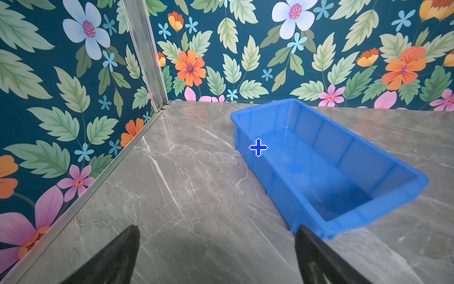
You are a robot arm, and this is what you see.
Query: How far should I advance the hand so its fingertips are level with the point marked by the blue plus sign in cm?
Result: about 12 cm
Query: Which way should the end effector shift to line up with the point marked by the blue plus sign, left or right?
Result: right
